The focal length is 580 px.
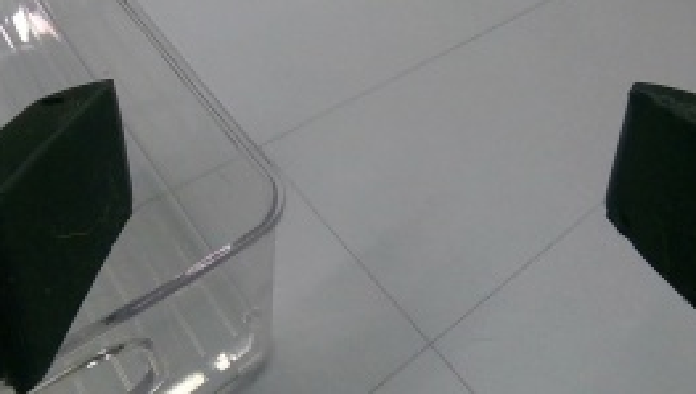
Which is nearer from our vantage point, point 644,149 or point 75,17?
point 644,149

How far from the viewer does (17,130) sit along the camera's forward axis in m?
0.077

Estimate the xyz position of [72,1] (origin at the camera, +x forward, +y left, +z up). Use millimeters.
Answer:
(247, 123, 87)

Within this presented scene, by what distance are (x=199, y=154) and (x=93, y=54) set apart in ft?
0.231

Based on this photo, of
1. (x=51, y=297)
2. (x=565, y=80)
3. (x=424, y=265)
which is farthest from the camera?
(x=565, y=80)

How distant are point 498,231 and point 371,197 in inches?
1.80

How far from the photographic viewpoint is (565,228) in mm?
206

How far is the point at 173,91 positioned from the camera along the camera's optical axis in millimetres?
224

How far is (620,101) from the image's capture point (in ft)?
0.822

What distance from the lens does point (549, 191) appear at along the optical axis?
21.6cm

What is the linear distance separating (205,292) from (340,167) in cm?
6.7

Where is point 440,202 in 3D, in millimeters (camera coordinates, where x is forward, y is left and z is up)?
(206, -33, -2)

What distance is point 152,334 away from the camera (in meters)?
0.165

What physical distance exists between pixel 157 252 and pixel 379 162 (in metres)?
0.085

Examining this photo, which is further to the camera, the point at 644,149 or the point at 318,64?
the point at 318,64

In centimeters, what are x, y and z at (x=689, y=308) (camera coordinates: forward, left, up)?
(19.3, -11.2, -3.6)

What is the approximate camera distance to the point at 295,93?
22.9 cm

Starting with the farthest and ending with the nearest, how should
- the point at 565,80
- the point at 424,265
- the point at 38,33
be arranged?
1. the point at 565,80
2. the point at 38,33
3. the point at 424,265

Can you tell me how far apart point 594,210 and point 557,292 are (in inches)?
1.59

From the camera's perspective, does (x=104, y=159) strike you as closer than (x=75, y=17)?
Yes

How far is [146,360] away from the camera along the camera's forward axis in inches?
6.31

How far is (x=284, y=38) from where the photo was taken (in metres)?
0.249

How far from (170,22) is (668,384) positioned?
0.752ft
